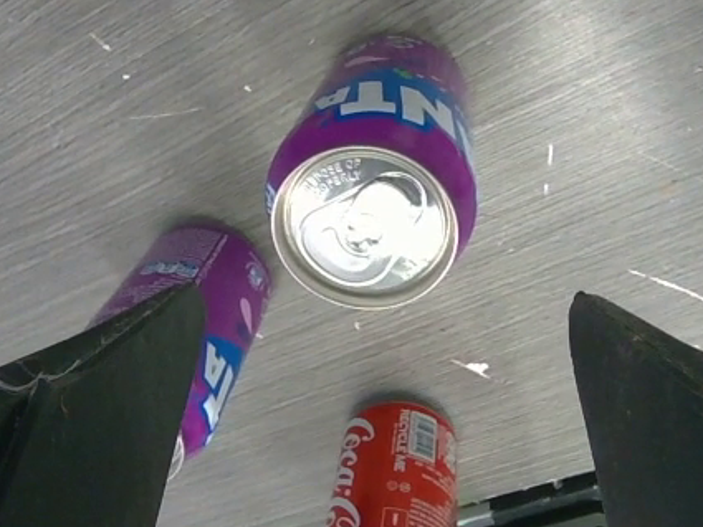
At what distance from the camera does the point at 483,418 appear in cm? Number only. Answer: 37.4
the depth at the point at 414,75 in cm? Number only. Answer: 21.0
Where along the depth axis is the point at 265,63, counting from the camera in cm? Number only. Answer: 28.1
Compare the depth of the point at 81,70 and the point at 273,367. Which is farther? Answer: point at 273,367
